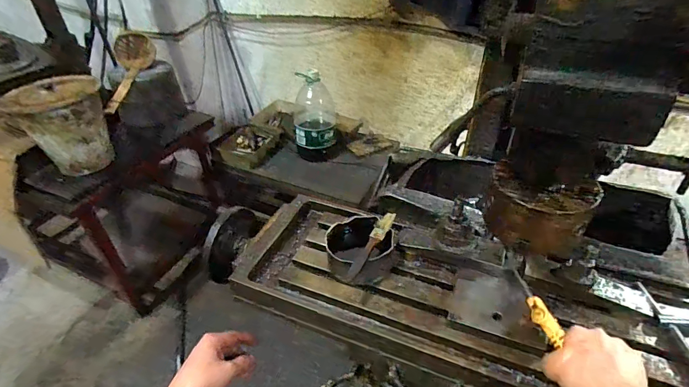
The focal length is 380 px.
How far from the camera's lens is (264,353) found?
131.2 cm

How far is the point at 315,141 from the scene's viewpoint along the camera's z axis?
160.6cm

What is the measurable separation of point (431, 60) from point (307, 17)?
62.5 cm

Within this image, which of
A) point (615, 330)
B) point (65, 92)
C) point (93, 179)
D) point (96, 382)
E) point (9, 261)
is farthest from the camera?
point (9, 261)

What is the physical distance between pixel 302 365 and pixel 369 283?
0.87 meters

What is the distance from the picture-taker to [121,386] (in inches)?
56.61

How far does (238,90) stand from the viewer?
2.19 meters

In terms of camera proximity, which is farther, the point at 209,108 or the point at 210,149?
the point at 209,108

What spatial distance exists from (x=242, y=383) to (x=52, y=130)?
3.174 feet

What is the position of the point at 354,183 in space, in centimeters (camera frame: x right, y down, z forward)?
(4.1, -4.4, 162.6)

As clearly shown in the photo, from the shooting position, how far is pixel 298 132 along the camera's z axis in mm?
1613

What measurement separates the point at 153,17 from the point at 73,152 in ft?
3.55

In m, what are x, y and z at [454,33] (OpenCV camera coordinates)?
(0.438, -0.642, 1.525)

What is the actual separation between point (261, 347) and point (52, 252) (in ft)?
3.51

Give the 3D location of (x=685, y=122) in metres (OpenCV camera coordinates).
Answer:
(1.197, -0.251, 1.338)

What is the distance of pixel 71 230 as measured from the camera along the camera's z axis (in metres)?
1.90

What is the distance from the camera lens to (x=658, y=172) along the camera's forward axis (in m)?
1.46

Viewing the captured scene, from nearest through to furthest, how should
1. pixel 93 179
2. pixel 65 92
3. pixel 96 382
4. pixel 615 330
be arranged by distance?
pixel 615 330 < pixel 65 92 < pixel 93 179 < pixel 96 382

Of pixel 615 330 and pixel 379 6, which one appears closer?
pixel 615 330

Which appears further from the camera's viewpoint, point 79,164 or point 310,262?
point 79,164

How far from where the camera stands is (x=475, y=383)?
51.6 cm

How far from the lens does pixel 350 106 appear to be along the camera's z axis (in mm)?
1891

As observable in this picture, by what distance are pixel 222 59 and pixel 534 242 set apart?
1.98 metres
